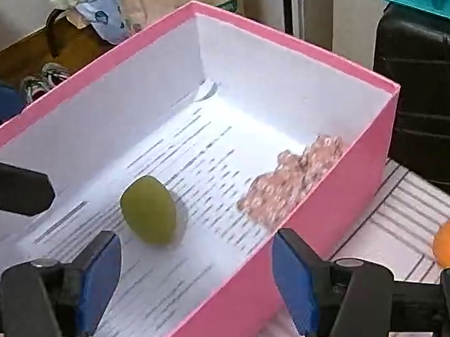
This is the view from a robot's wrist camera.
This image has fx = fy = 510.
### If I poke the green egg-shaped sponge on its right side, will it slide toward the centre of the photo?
no

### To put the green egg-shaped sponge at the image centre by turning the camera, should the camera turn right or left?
left

